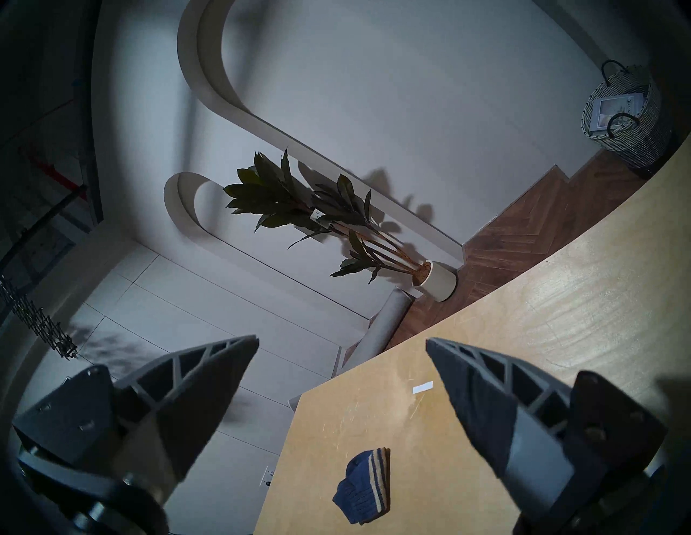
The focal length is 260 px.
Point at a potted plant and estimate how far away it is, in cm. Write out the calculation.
Location: (267, 192)
Edge pixels: (241, 168), (451, 292)
Size in pixels = √((451 - 241)² + (292 - 168)²) = 244 px
True size ≈ 146.7 cm
Distance = focal length · true size / size in pixels = 260 · 146.7 / 244 = 156.3 cm
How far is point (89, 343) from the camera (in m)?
1.813
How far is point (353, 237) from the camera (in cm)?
153.4
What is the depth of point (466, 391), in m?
0.078
